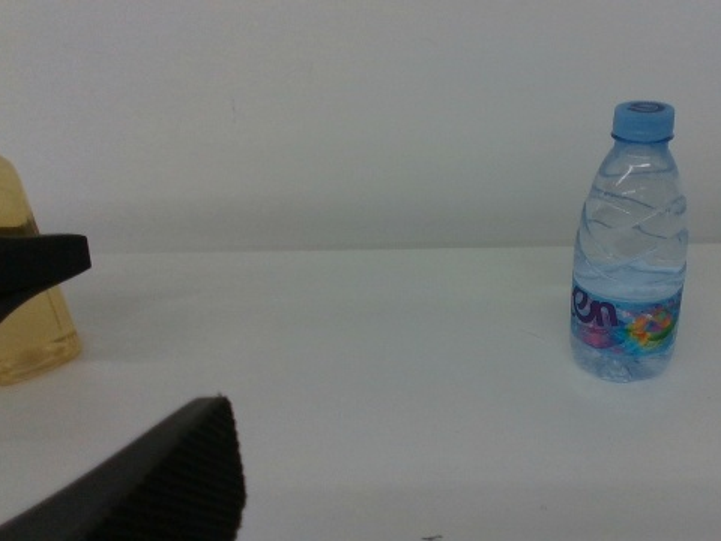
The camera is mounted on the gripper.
Measured sideways from the fingers, the position of the yellow bottle is 11.5 inches to the left.
Measured sideways from the fingers, the position of the blue cap is 3.5 inches to the right.
Along the gripper's pointing direction, the blue cap lies ahead of the fingertips by 10.3 inches.
The forward distance from the fingertips along the approach axis to the yellow bottle is 12.1 inches.
